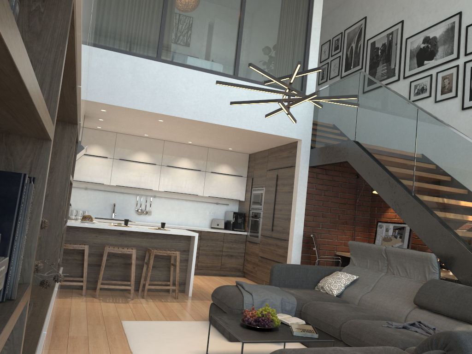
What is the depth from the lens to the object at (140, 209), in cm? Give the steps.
Edges: (146, 196), (146, 214)
Actual span across the line of sight ~ 34.2 cm
Apparent span = 214 - 196 = 18 px
Focal length ~ 410 px
Depth = focal length * actual span / apparent span = 410 * 34.2 / 18 = 779.0 cm
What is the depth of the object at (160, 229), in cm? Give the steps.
Edges: (148, 228), (170, 230)
Actual span across the line of sight ~ 29.6 cm
Apparent span = sqrt((170 - 148)**2 + (230 - 228)**2) = 22 px
Depth = focal length * actual span / apparent span = 410 * 29.6 / 22 = 551.6 cm
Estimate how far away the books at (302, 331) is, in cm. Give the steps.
Edges: (290, 328), (317, 331)
Actual span across the line of sight ~ 19.9 cm
Apparent span = sqrt((317 - 290)**2 + (331 - 328)**2) = 27 px
Depth = focal length * actual span / apparent span = 410 * 19.9 / 27 = 302.2 cm
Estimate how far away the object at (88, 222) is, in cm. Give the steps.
Edges: (79, 221), (96, 222)
Actual span across the line of sight ~ 22.9 cm
Apparent span = sqrt((96 - 79)**2 + (222 - 221)**2) = 17 px
Depth = focal length * actual span / apparent span = 410 * 22.9 / 17 = 552.3 cm
